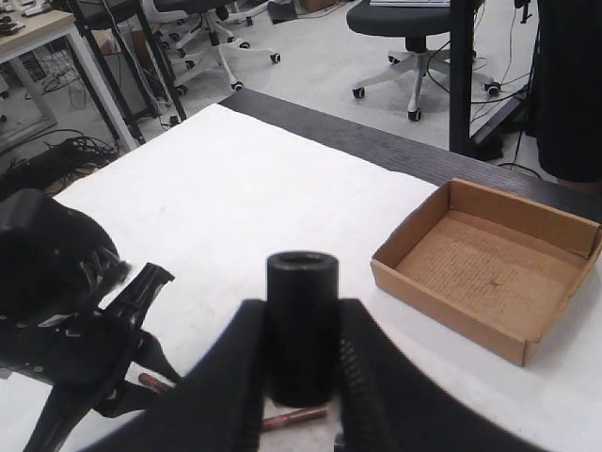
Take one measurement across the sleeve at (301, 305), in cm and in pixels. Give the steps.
True span ≈ 3.6 cm
Edge pixels: (301, 250), (301, 408)
Span in the image = 408 − 250 = 158 px
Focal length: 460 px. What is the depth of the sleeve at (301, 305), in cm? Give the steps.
Distance from the camera = focal length × true span / span in the image = 460 × 3.6 / 158 = 10.5 cm
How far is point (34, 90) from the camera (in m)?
2.798
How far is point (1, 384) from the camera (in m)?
0.481
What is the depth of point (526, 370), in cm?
38.5
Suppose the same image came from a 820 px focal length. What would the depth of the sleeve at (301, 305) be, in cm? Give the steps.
Distance from the camera = focal length × true span / span in the image = 820 × 3.6 / 158 = 18.7 cm
